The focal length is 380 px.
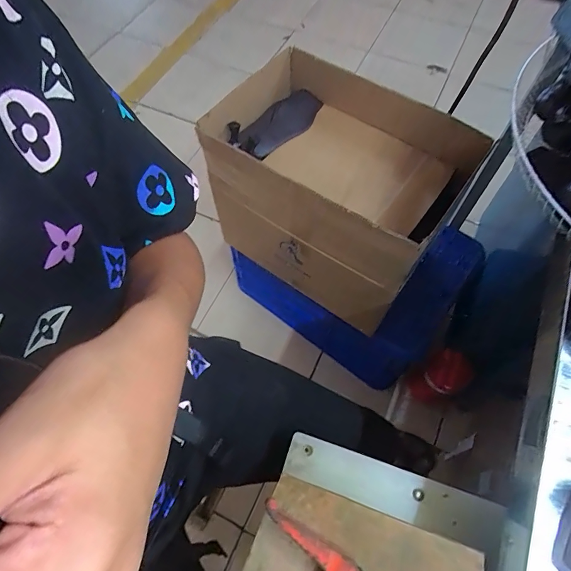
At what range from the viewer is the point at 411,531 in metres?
0.265

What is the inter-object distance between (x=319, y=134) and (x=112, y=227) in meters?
0.759

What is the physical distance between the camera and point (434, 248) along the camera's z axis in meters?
1.017

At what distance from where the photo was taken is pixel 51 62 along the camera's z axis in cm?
21.5

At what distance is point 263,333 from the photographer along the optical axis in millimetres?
1232

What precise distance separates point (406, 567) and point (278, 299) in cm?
88.6

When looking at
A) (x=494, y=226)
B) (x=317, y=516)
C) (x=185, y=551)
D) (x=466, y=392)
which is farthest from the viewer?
(x=494, y=226)

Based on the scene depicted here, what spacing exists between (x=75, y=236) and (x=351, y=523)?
0.855 feet

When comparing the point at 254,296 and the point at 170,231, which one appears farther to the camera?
the point at 254,296

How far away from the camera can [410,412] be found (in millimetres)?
1070

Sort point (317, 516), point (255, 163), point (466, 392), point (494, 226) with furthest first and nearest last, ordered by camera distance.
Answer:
point (494, 226) > point (466, 392) > point (255, 163) > point (317, 516)

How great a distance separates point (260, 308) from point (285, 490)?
0.945 m

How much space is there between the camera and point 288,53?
808mm

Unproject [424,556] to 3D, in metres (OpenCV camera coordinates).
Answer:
(0.093, 0.180, 0.256)

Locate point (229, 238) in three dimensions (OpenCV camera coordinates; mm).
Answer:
(-139, -115, 948)

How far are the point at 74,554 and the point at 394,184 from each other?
2.851ft

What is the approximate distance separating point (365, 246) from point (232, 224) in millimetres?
359

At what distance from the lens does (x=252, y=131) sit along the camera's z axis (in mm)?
721

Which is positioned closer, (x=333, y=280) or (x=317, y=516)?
(x=317, y=516)

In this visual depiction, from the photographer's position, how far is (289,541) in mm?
268

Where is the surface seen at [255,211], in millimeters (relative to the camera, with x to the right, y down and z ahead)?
(-60, -146, 761)

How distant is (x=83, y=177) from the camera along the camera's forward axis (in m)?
0.244

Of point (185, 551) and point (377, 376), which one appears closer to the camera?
point (185, 551)
